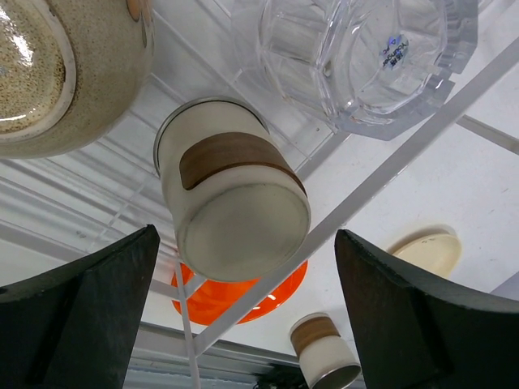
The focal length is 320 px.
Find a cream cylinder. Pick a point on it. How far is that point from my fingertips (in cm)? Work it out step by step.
Where the fingertips would meet: pixel (245, 234), depth ≈ 14.9 cm
Cream cylinder: pixel (237, 202), depth ≈ 13.1 cm
Forward = object depth − fingertip depth = 13.1 − 14.9 = -1.8 cm
Right of the fingertips ≈ -0.3 cm
Down from the fingertips ≈ -1.5 cm
Straight-line distance = √(forward² + right² + down²) = √((-1.8)² + (-0.3)² + (-1.5)²) = 2.4 cm
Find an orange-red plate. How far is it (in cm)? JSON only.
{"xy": [213, 299], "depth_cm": 35.4}
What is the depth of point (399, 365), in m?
0.082
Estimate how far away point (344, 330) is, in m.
0.519
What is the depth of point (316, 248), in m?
0.199
